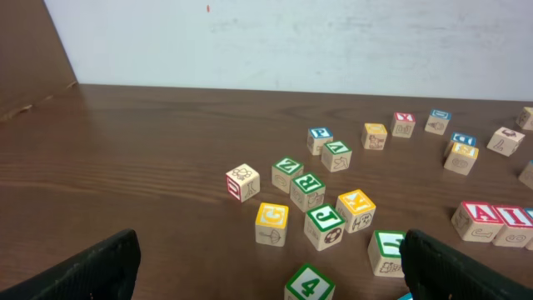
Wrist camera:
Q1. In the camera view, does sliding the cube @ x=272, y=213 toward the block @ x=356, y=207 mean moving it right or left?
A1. Right.

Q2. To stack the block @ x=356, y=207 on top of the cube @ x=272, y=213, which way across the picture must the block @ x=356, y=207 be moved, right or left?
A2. Left.

